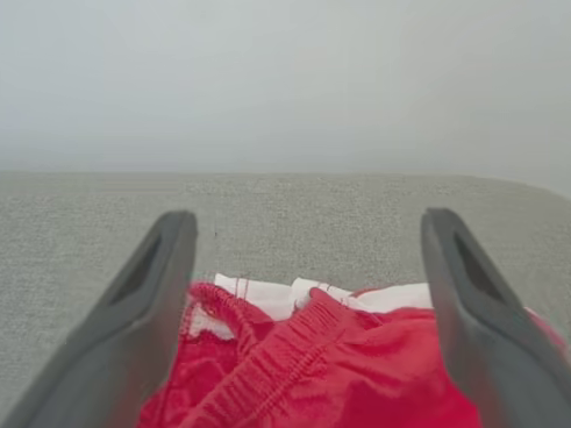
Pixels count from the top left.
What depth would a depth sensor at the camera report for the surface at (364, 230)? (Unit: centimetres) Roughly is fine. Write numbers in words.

Thirty centimetres

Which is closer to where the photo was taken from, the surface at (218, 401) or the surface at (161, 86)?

The surface at (218, 401)

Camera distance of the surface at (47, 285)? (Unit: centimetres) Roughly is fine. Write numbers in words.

Twenty-seven centimetres

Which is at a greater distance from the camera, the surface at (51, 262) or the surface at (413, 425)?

The surface at (51, 262)

